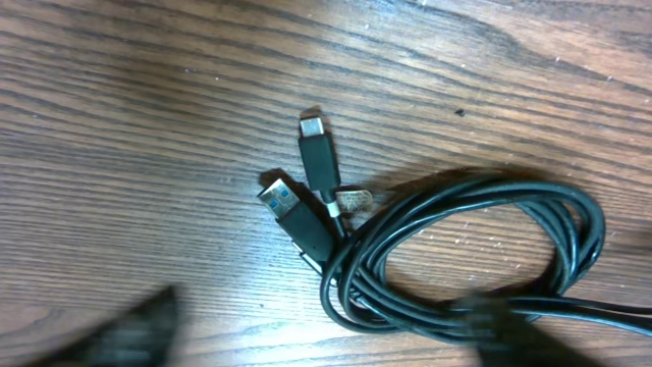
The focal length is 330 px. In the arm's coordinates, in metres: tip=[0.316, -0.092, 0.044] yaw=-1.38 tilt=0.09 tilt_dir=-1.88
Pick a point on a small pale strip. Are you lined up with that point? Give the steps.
Small pale strip: at (354, 199)
Spot straight below the gripper: (315, 206)
Offset right in the picture ≈ 0.017 m
Offset up in the picture ≈ 0.002 m
Picture right, in the arm's axes = (cos(yaw), sin(yaw)) = (cos(-1.38), sin(-1.38)) = (0.190, -0.982)
Picture up, in the arm's axes = (-sin(yaw), cos(yaw)) = (0.982, 0.190)
Move = offset right * picture right + offset up * picture up = 0.017 * (0.190, -0.982) + 0.002 * (0.982, 0.190) = (0.005, -0.016) m
Goal = tip + move = (0.316, -0.092) + (0.005, -0.016) = (0.321, -0.108) m
Length of the move = sqrt(0.005^2 + (-0.016)^2) = 0.017 m
Lined up (within 0.02 m)? 0.017 < 0.02, so yes
